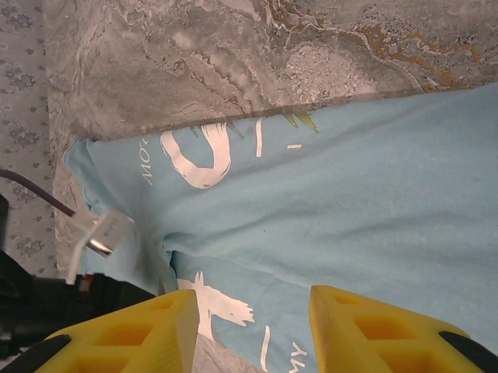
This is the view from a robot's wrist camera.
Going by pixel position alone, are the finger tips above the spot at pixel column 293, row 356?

Yes.

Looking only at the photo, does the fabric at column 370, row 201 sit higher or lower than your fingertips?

The fabric at column 370, row 201 is higher in the photo.

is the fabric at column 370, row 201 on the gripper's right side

Yes

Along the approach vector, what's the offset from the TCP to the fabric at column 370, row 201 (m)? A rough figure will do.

The fabric at column 370, row 201 is 0.10 m ahead.

